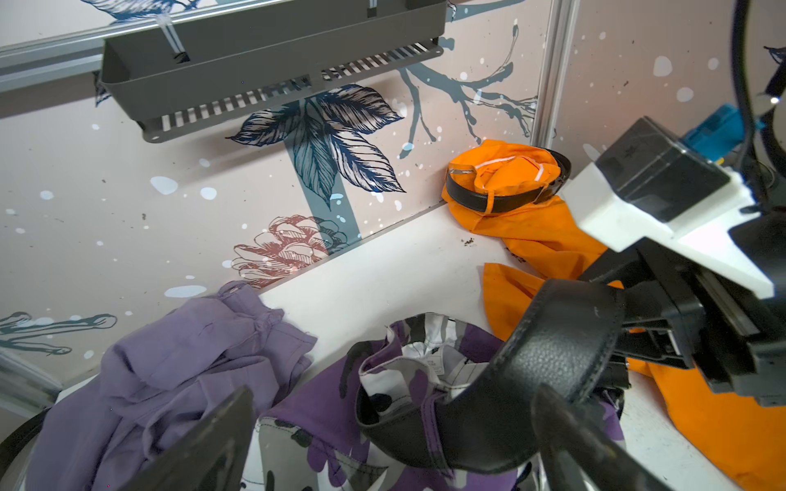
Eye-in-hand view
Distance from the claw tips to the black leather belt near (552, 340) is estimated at 8 cm.
